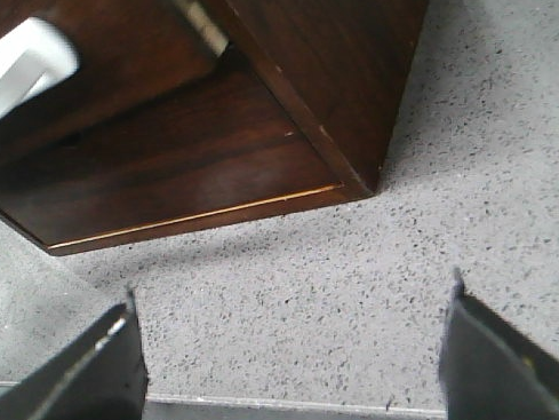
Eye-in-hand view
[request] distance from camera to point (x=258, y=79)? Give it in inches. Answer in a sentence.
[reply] The z-distance from the camera to point (x=258, y=79) is 10.5 in.
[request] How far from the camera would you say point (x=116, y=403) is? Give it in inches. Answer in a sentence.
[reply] The camera is separated from point (x=116, y=403) by 4.0 in.
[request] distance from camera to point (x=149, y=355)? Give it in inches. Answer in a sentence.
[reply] Seen from the camera, point (x=149, y=355) lies at a depth of 13.5 in.
